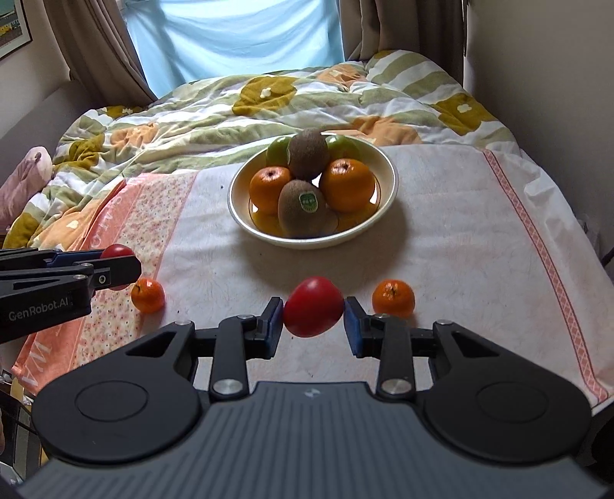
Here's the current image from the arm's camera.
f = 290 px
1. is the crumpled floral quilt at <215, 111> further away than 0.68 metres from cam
Yes.
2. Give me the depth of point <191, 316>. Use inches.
The depth is 11 inches.
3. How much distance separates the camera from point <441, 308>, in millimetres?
240 millimetres.
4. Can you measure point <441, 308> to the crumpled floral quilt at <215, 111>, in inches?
Looks like 41 inches.
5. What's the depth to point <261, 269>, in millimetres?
Roughly 297 millimetres from the viewpoint.
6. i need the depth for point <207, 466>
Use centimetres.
I'd say 3 centimetres.
